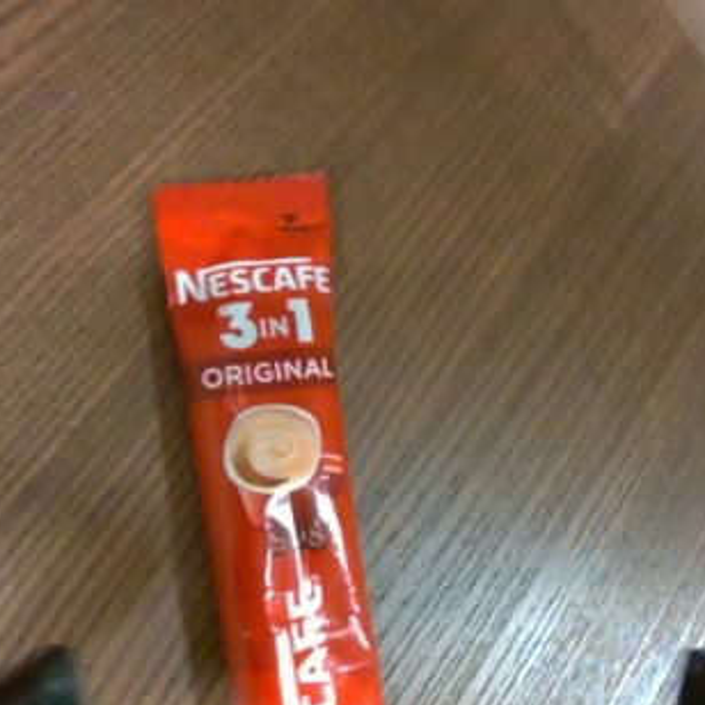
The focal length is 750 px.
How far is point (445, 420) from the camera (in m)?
0.168
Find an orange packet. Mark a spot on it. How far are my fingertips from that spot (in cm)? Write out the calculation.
Where the fingertips would meet: pixel (376, 683), depth: about 9.5 cm
Orange packet: pixel (243, 230), depth: about 14.2 cm
Ahead = object depth - fingertip depth = 14.2 - 9.5 = 4.7 cm
Right of the fingertips: about -2.5 cm
Down from the fingertips: about -6.9 cm
Total distance = sqrt(ahead^2 + right^2 + down^2) = sqrt(4.7^2 + (-2.5)^2 + (-6.9)^2) = 8.7 cm
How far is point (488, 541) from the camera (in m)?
0.170
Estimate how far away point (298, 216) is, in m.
0.148
